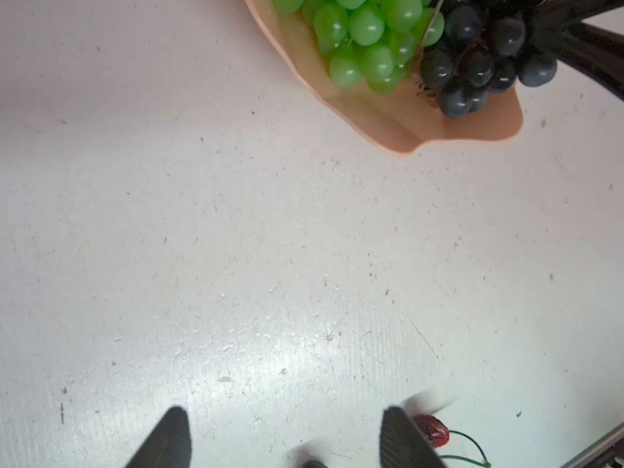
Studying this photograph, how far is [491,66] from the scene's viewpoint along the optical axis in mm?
219

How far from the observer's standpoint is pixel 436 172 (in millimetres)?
314

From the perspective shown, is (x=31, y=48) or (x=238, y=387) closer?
(x=31, y=48)

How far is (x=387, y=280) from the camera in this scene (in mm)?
299

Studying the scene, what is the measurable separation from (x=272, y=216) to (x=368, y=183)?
7.7 centimetres

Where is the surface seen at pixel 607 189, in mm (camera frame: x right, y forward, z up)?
(303, 428, 45)

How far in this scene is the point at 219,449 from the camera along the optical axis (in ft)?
0.813

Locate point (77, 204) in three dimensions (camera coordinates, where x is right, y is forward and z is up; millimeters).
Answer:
(-123, 195, 14)

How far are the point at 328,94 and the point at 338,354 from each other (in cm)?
16.8

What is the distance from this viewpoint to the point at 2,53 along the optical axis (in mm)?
172

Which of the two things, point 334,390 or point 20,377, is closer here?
point 20,377

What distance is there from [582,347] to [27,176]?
50.2 centimetres

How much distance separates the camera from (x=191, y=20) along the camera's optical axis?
0.213 meters

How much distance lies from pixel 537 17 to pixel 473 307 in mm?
222

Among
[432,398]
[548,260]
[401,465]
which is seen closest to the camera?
[401,465]

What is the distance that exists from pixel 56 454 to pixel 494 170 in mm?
359

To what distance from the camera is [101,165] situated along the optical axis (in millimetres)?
198

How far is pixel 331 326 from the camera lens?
0.279 meters

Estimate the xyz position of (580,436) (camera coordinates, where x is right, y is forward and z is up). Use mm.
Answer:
(276, 442, -194)

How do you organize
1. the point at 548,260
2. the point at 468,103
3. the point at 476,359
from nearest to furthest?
the point at 468,103
the point at 476,359
the point at 548,260

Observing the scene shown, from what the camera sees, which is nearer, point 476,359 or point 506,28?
point 506,28

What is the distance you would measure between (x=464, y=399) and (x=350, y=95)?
0.263 m

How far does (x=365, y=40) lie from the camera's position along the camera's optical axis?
19.6 centimetres
